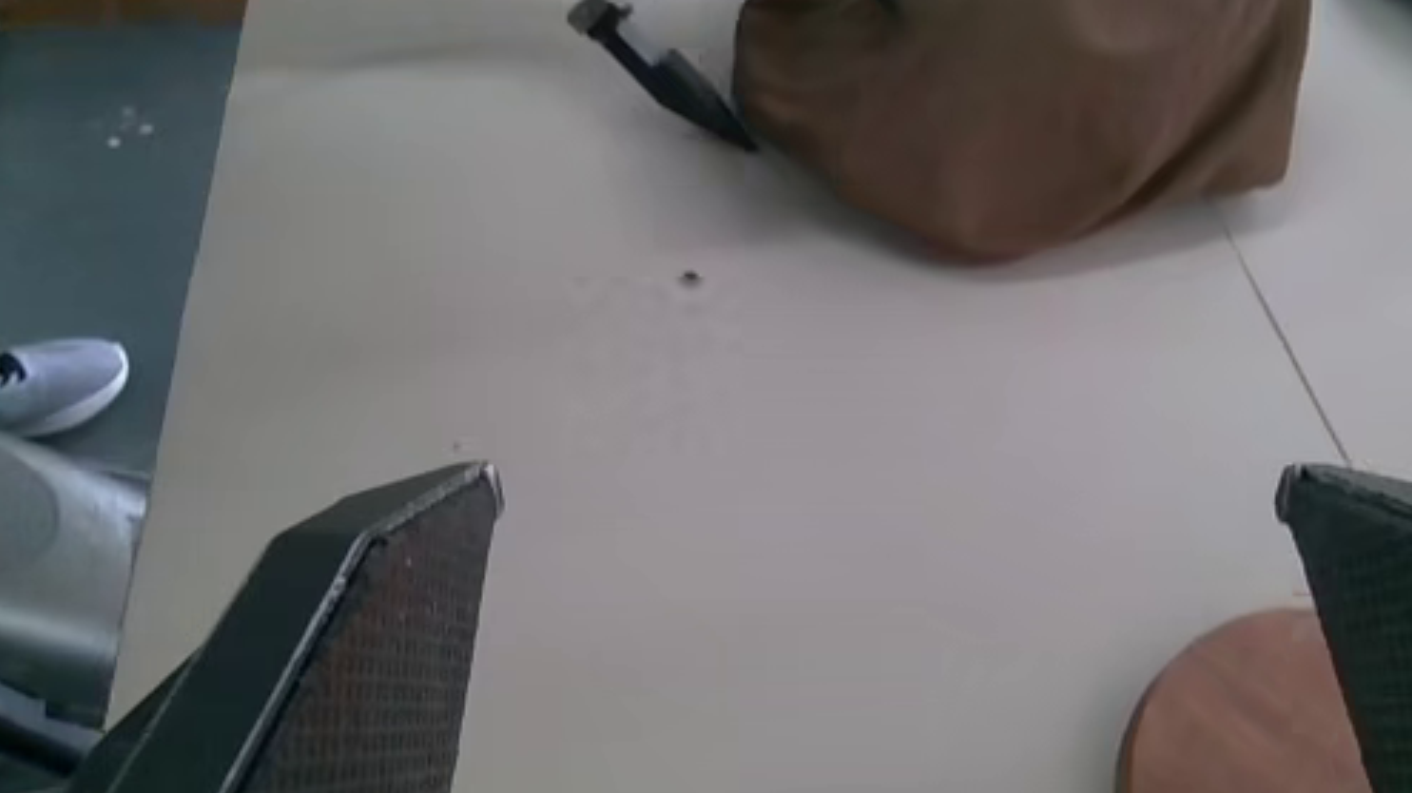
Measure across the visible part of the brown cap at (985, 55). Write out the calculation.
Actual size ≈ 22.3 cm
Edges: (741, 12), (1295, 111)
Apparent size = sqrt((1295 - 741)^2 + (111 - 12)^2) = 563 px
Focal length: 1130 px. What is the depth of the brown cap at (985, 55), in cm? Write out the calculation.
Distance from the camera = focal length * actual size / apparent size = 1130 * 22.3 / 563 = 44.8 cm
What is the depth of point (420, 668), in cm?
8.2
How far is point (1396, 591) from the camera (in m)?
0.086
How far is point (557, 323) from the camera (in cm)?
38.9
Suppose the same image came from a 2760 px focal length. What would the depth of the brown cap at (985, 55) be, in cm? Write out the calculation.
Distance from the camera = focal length * actual size / apparent size = 2760 * 22.3 / 563 = 109.3 cm
